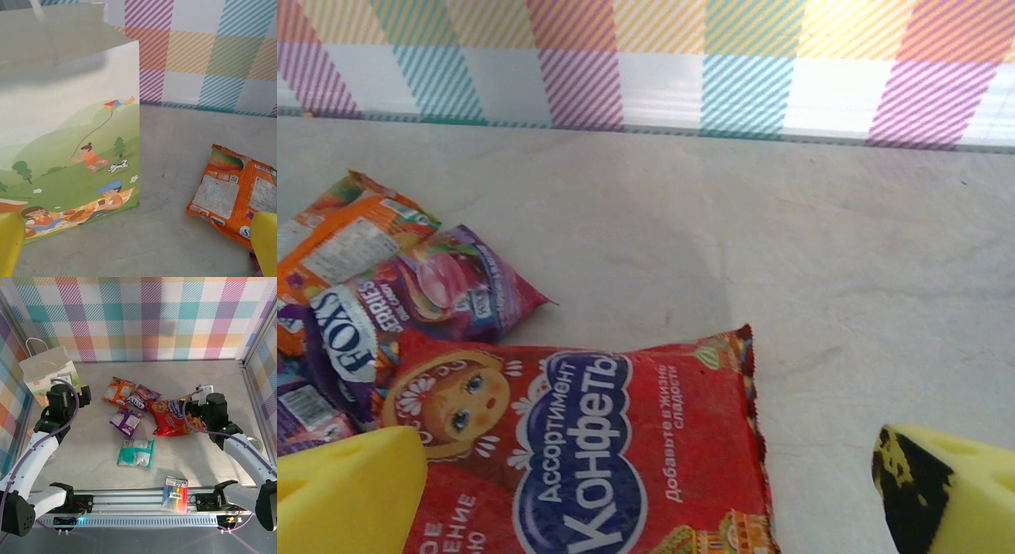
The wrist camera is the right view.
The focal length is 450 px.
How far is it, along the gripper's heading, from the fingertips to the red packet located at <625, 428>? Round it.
0.11 meters along the approach axis.
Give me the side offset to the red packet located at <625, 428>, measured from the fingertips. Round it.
Approximately 0.01 meters left.
